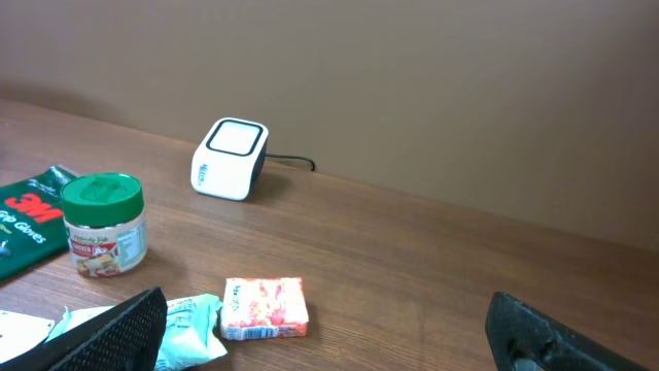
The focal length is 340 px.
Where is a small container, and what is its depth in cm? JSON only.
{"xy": [101, 196], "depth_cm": 30.2}
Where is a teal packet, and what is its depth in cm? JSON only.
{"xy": [191, 346], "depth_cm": 23.6}
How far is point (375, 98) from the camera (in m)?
0.57
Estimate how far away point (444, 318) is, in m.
0.35
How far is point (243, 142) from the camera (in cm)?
51.0
